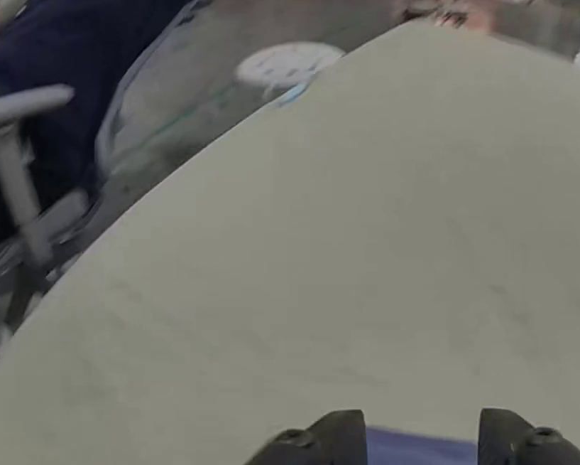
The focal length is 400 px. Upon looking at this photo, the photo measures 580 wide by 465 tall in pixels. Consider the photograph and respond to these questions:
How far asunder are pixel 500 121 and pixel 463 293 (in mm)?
355

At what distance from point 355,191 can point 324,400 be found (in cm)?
24.0

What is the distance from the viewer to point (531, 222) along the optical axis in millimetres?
370

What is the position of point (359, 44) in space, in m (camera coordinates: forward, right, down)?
(2.787, 0.447, -1.407)

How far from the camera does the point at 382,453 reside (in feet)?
0.77

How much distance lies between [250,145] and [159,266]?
0.709ft

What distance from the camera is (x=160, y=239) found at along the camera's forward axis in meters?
0.42

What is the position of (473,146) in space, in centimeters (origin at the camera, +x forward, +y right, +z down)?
(49.0, 24.1, -11.9)

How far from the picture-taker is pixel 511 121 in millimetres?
538

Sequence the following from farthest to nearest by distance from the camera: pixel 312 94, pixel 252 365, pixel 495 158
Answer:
1. pixel 312 94
2. pixel 495 158
3. pixel 252 365

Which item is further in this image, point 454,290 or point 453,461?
point 454,290

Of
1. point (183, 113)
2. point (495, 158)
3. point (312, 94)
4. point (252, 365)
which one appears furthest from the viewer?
point (183, 113)

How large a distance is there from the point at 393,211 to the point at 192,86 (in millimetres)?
2333

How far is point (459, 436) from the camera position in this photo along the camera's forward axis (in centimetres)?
23.1

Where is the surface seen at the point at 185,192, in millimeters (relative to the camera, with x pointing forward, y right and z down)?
(471, -124, -46)

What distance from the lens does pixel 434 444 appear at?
232mm

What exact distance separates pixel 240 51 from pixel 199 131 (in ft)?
4.25

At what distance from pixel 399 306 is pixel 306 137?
29.3 centimetres

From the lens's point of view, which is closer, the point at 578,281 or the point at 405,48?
the point at 578,281

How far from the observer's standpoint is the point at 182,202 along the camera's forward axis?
457 mm

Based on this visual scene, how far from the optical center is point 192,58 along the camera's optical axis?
292.6 cm

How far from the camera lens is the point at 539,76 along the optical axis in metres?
0.68

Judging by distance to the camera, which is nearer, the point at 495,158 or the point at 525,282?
the point at 525,282
